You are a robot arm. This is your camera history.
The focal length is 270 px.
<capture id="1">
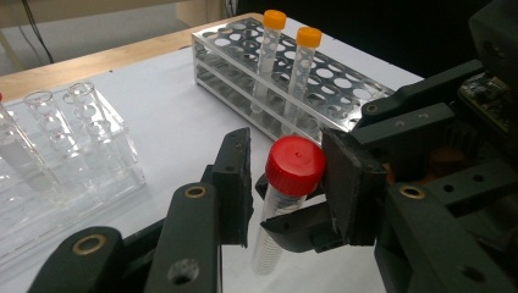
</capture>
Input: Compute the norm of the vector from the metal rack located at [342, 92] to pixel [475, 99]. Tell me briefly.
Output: Roughly 15.9 cm.
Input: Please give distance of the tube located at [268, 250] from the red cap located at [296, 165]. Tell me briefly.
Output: That's roughly 6.7 cm.
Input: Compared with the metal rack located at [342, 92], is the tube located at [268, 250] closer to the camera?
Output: Yes.
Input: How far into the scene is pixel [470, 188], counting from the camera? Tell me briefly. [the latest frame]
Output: Depth: 8.9 cm.
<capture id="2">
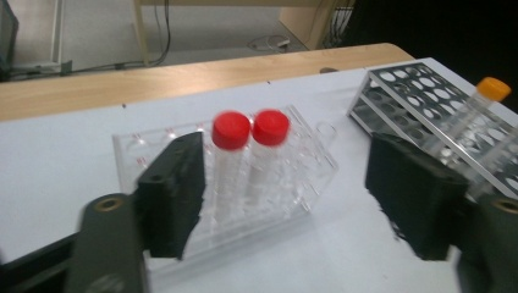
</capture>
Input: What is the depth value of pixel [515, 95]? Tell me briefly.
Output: It's about 86.9 cm away.
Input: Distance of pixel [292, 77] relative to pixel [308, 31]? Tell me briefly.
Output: Straight line: 158.7 cm.
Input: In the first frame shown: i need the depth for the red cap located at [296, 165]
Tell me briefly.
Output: 9.4 cm or so.
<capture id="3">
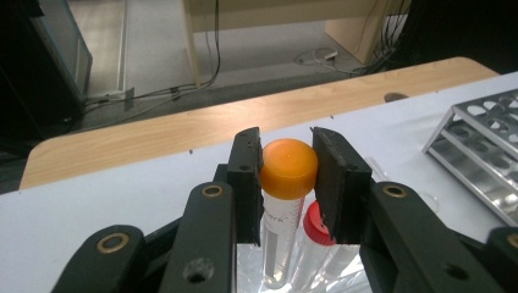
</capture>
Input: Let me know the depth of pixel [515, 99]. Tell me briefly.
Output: Around 29.1 cm.
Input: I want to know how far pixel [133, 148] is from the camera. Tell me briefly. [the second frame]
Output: The depth is 19.1 cm.
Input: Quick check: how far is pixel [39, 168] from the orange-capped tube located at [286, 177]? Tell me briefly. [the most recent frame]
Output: Straight line: 36.6 cm.
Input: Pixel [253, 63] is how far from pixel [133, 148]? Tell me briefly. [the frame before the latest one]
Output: Looks like 31.9 cm.
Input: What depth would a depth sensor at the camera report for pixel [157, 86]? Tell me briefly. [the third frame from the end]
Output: Depth: 36.1 cm.
